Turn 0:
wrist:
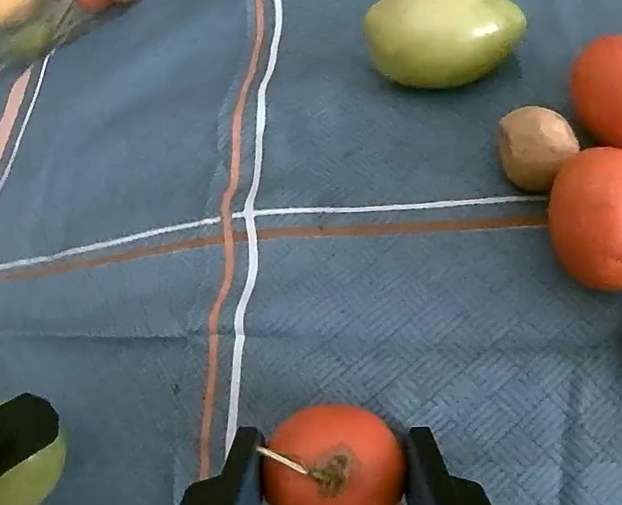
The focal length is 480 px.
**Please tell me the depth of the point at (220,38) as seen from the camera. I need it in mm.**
219 mm

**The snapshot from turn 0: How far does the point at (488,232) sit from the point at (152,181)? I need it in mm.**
138 mm

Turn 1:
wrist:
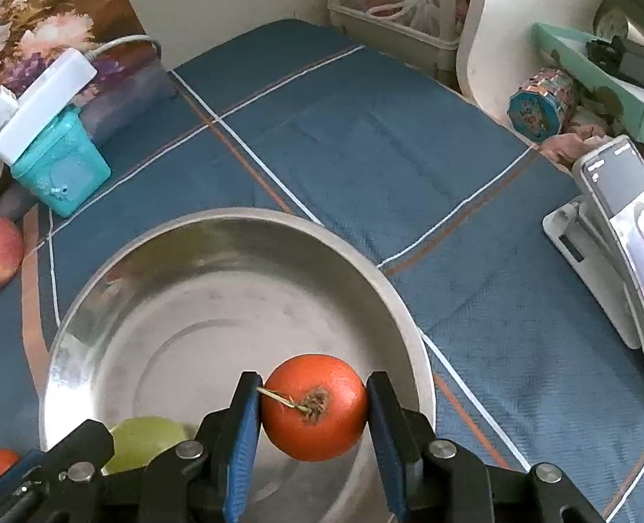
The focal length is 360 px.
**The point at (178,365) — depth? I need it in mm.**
206 mm

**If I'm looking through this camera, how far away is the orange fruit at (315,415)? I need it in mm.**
97 mm

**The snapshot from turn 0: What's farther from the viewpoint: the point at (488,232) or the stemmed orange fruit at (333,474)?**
the point at (488,232)

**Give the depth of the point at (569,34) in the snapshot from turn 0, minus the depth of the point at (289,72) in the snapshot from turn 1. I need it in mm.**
-206 mm

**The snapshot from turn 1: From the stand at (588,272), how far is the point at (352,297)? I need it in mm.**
165 mm

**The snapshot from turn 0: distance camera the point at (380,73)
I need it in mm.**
170 mm

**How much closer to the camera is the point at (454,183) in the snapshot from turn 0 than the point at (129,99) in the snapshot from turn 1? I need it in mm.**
190 mm

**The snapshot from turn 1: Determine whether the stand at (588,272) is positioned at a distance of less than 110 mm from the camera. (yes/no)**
no

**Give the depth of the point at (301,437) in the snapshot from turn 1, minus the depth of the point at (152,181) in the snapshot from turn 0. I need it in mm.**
-101 mm

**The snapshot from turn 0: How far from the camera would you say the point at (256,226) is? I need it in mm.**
166 mm

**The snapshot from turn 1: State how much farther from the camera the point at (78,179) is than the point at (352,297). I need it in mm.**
90 mm

